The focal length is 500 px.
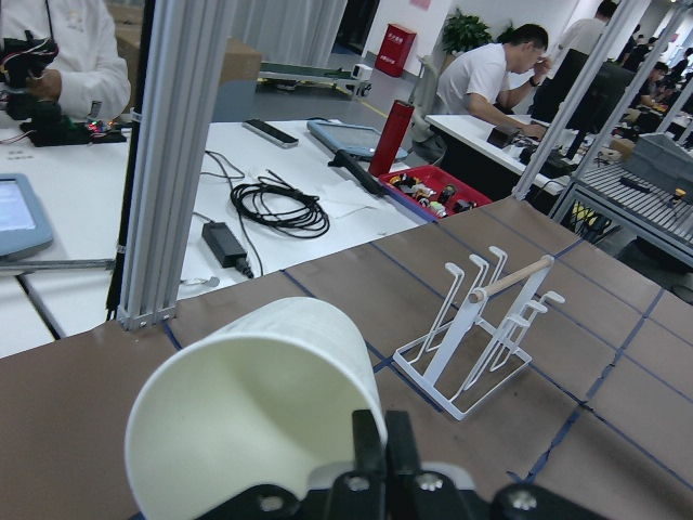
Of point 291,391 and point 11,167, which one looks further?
point 11,167

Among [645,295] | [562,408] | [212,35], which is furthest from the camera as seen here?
[645,295]

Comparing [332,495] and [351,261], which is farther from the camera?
[351,261]

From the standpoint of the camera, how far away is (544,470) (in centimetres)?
65.9

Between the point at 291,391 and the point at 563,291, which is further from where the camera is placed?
the point at 563,291

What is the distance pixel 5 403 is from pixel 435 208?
1.11m

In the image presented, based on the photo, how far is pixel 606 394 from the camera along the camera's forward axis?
846mm

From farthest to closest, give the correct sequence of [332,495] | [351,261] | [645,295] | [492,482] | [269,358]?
[645,295], [351,261], [492,482], [269,358], [332,495]

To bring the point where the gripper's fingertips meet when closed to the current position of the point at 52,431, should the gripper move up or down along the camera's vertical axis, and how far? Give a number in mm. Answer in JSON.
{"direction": "down", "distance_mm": 108}

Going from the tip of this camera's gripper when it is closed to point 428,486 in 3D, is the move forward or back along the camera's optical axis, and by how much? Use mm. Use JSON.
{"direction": "back", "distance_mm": 48}

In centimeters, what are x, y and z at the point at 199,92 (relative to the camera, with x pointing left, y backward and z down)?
(14.6, -49.2, -16.6)

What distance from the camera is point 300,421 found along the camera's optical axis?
217 millimetres

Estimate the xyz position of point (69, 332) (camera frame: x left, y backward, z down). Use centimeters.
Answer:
(38.2, -68.6, 9.5)

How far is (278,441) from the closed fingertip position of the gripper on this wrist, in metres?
0.07

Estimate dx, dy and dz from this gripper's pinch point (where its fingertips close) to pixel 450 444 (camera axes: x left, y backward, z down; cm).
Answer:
(-11.8, -48.4, 17.7)

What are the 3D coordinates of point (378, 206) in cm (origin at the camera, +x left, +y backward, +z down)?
(-7.8, -134.1, -14.9)

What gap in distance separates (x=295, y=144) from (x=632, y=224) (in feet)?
4.22

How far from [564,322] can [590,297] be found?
0.18 m

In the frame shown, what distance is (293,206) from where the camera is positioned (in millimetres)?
1181

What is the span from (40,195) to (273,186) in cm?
48.4

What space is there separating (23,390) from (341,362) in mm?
498

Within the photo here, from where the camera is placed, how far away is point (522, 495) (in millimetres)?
106

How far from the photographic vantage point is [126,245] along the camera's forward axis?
0.58 m

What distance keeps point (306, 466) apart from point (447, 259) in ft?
2.92

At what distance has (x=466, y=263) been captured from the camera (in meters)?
1.07

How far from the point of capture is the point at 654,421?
2.713ft

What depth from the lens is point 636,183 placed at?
2189mm
